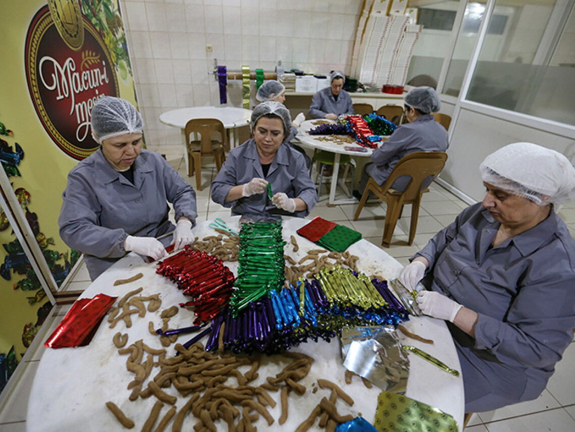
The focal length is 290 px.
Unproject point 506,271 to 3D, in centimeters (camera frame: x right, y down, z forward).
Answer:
(94, 24, 124)

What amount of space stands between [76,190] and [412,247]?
325 cm

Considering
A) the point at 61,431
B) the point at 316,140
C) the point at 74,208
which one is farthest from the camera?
the point at 316,140

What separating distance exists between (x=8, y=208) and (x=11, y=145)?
0.48 metres

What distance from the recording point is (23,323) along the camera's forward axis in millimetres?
1988

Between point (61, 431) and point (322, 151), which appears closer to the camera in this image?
point (61, 431)

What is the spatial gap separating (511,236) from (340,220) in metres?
2.62

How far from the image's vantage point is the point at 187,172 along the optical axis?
4902mm

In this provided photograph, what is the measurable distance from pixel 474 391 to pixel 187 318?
135 cm

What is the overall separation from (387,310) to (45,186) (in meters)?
2.76

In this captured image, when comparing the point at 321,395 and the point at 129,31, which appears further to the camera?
the point at 129,31

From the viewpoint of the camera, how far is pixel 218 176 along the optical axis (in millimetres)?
2184

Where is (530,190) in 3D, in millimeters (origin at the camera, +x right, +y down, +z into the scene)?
(974, -101, 1165)

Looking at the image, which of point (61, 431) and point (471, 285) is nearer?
point (61, 431)

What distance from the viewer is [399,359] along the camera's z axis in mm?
1074

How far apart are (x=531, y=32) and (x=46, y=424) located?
5.51 metres

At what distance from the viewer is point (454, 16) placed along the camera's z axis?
5.28m

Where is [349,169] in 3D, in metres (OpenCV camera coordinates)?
(1.13, -0.85, 5.33)

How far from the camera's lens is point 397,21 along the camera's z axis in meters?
5.26

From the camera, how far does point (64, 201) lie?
5.08 ft

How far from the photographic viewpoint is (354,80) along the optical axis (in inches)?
223

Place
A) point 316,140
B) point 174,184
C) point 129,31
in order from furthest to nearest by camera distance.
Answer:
point 129,31 → point 316,140 → point 174,184

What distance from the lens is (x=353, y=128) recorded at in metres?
3.98
